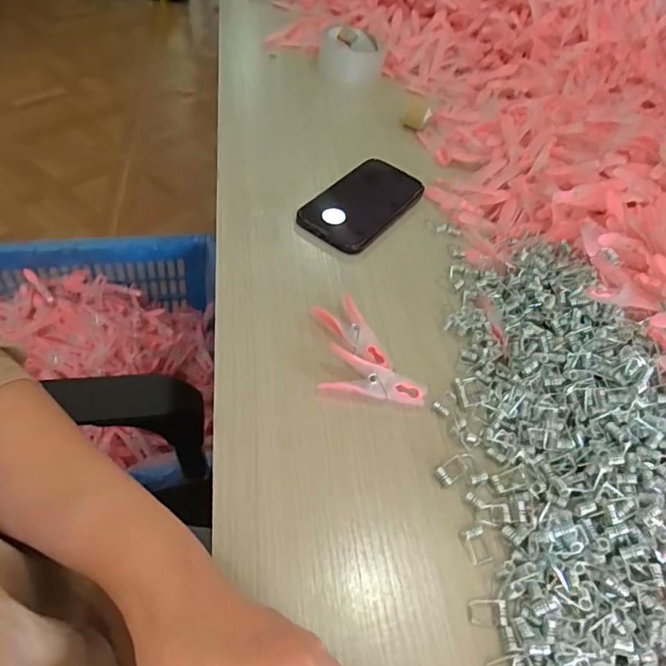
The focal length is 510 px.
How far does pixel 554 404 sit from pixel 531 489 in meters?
0.071

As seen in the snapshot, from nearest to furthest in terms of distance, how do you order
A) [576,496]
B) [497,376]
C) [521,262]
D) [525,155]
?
1. [576,496]
2. [497,376]
3. [521,262]
4. [525,155]

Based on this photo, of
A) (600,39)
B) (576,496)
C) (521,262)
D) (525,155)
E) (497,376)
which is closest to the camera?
(576,496)

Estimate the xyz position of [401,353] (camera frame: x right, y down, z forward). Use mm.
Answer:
(57, 17, 422)

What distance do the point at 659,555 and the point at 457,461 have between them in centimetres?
13.8

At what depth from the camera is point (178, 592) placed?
0.235m

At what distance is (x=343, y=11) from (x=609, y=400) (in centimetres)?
81.8

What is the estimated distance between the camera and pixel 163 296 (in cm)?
103.3

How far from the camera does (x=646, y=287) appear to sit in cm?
45.2

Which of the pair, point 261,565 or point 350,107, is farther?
point 350,107

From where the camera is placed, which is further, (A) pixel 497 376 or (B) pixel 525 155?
(B) pixel 525 155

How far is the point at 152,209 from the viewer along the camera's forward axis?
1648mm

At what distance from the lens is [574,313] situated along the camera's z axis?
435mm

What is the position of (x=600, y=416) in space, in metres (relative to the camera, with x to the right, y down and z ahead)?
(0.198, 0.062, 0.372)

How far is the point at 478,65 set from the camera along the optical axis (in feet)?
2.679

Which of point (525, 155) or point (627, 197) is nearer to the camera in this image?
point (627, 197)

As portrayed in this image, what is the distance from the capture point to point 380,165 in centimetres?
57.8

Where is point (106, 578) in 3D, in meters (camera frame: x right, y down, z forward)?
(-0.108, 0.117, 0.249)

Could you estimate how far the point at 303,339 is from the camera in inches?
16.26

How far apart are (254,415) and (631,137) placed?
530 millimetres

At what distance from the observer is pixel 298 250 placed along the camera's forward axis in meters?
0.485

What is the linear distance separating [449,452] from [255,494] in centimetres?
14.0

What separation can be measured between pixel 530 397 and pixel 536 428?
0.083 ft
